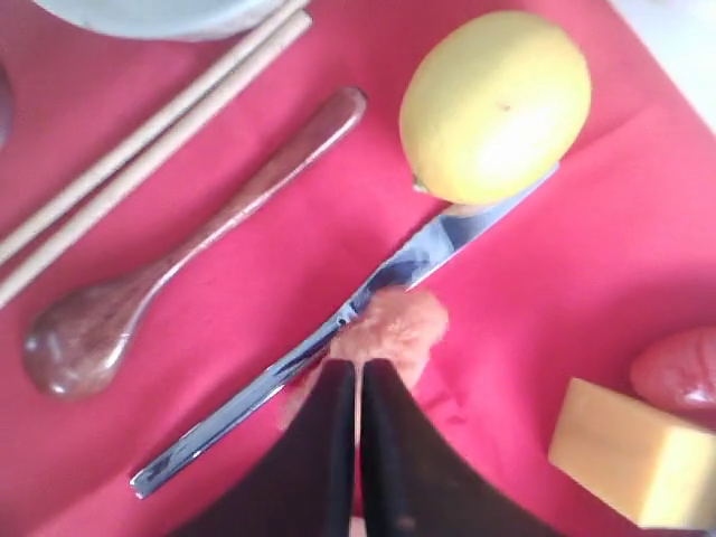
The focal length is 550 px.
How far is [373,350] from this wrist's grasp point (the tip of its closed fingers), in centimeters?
7.0

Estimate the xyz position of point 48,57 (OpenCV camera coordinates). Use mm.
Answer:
(-131, -81, 237)

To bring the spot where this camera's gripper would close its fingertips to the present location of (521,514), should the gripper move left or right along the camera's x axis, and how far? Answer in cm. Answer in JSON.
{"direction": "right", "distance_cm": 1.8}

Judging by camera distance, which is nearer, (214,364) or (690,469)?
(690,469)

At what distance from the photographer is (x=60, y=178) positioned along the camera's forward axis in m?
0.235

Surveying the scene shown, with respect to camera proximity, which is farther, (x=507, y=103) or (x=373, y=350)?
(x=373, y=350)

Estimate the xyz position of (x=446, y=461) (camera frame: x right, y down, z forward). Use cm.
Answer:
(1.3, 3.0, 7.8)

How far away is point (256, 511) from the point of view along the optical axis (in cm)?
6.5

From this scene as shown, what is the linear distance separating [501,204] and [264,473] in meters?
0.163

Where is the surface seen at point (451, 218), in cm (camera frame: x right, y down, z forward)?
(3.8, -1.1, 21.8)

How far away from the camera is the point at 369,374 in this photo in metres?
0.107

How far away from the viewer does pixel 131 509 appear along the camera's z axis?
0.225m

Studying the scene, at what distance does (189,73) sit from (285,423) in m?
0.148

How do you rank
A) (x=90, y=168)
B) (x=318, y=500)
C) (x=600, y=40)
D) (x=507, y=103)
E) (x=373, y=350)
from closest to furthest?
(x=318, y=500) → (x=507, y=103) → (x=373, y=350) → (x=600, y=40) → (x=90, y=168)

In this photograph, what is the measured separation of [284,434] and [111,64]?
20.4cm

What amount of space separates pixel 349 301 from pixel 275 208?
0.159 feet

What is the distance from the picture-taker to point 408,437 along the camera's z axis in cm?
8.4

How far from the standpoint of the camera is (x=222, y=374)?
0.226m

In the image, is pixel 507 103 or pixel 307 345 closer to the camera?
pixel 507 103

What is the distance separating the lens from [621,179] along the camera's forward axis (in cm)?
21.0

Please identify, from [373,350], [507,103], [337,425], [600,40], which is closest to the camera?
[337,425]

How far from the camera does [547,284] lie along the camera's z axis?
21.3cm

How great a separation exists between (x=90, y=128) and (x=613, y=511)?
0.845 ft

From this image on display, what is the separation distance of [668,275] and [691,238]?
0.016 meters

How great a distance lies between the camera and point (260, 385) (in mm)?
223

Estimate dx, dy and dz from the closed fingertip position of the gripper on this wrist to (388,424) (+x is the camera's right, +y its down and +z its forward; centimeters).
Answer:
(0.4, -0.5, -3.2)

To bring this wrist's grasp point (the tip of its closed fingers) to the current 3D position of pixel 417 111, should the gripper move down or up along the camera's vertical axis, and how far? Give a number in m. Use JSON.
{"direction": "up", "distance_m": 0.078}
